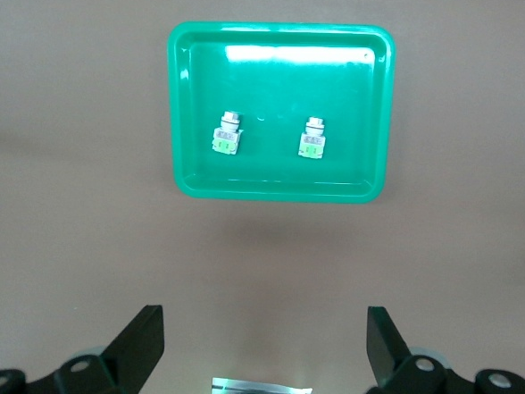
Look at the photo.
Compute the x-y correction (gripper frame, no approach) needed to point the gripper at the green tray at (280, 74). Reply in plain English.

The alignment correction needed for the green tray at (280, 74) in the tool frame is 0.2 centimeters to the left and 19.7 centimeters up.

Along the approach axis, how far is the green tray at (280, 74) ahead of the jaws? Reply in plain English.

Counting only the direction the gripper points, the green tray at (280, 74) is ahead of the jaw tips by 39.0 centimeters.

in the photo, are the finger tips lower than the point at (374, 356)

No.

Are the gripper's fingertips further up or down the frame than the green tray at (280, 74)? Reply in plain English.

The gripper's fingertips are further down in the frame.

